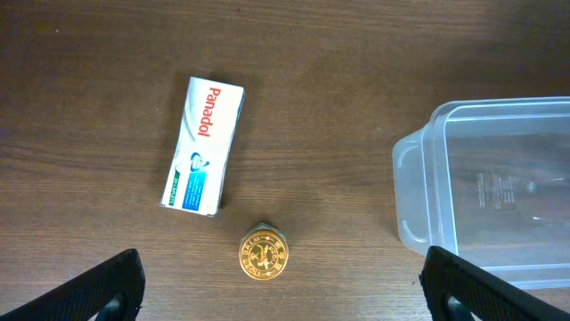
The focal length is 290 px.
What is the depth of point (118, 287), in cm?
8.1
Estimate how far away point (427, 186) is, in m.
0.213
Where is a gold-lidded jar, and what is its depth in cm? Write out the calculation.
Pixel: (264, 254)
Opposite edges: (245, 272), (283, 234)
Size in the image = √((283 − 245)² + (272 − 234)²) = 54 px
Real size ≈ 4.2 cm
Depth = focal length × real size ÷ size in the image = 290 × 4.2 ÷ 54 = 22.6 cm
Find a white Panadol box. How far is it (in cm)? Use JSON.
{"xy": [202, 145], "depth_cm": 25.8}
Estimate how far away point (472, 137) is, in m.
0.308
